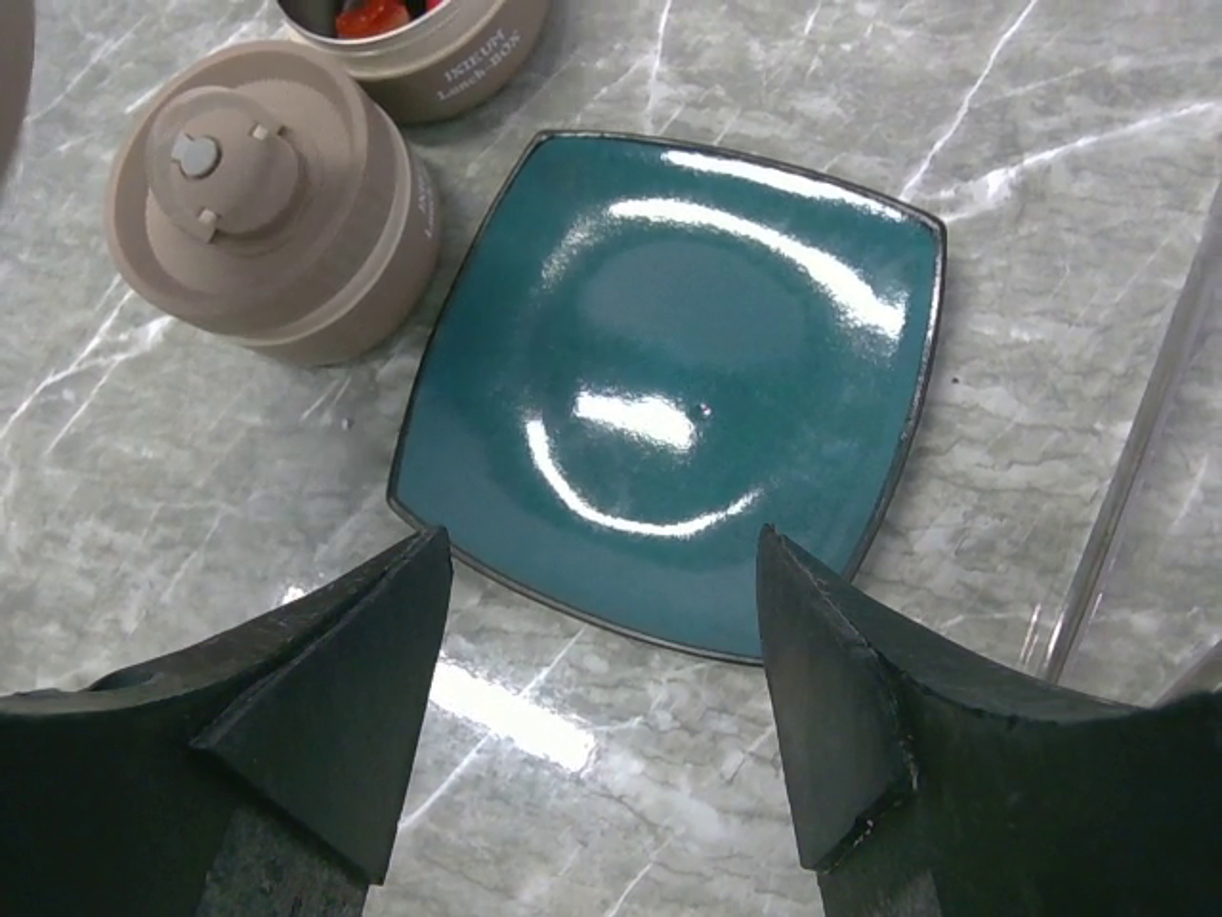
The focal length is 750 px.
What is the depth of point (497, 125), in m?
0.342
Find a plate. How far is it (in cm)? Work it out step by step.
Position in the image: (669, 363)
Edge pixels: (593, 621), (748, 156)
Size in pixels = sqrt((748 - 593)^2 + (621 - 156)^2) = 490 px
True size: about 18.6 cm
Depth = focal length * true size / size in pixels = 750 * 18.6 / 490 = 28.5 cm
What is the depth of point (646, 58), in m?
0.331
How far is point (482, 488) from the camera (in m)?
0.288
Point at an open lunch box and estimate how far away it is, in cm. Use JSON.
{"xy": [468, 58], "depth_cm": 31.0}
